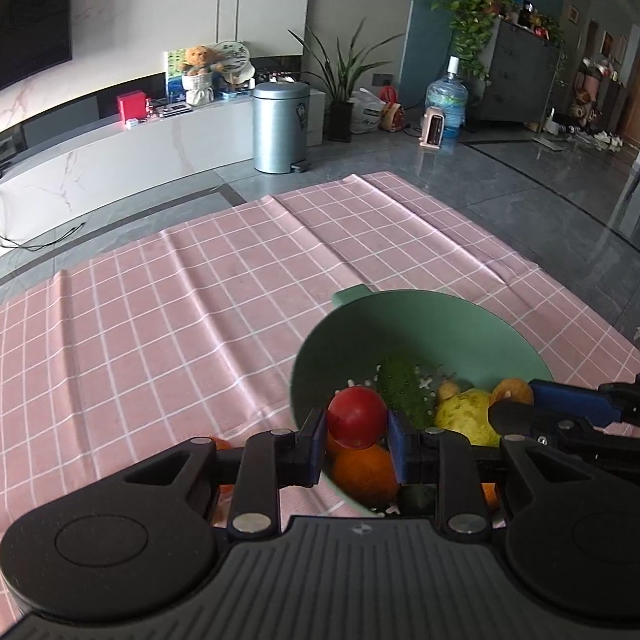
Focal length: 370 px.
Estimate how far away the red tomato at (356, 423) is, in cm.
15.3
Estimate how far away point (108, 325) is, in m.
0.338
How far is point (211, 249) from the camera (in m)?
0.441
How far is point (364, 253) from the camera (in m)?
0.468
